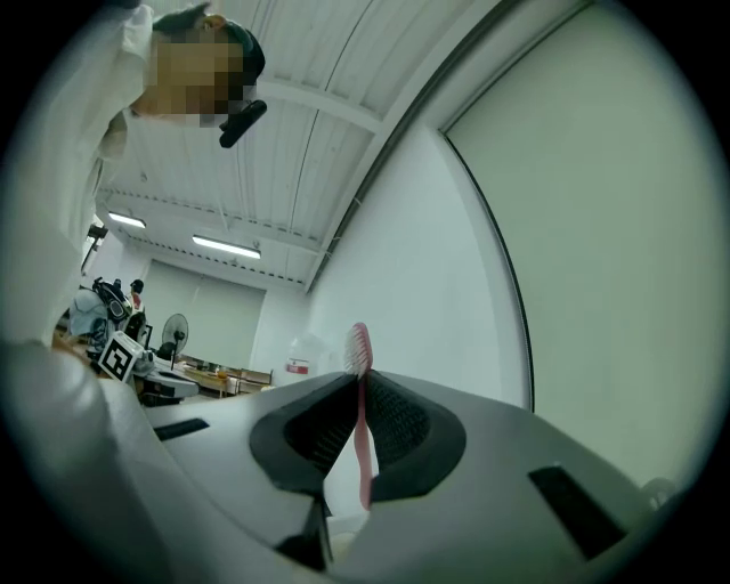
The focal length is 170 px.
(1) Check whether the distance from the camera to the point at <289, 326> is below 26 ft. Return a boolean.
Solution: true
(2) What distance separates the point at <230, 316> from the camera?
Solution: 10.9 ft
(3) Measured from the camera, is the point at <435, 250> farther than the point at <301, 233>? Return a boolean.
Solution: false
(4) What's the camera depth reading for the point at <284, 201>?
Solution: 6.2 ft
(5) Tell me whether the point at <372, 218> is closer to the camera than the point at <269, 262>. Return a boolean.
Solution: true
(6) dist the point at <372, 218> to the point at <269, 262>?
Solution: 9.6 ft
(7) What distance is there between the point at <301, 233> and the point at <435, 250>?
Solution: 7.6 ft
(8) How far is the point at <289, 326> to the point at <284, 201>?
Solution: 9.0 ft
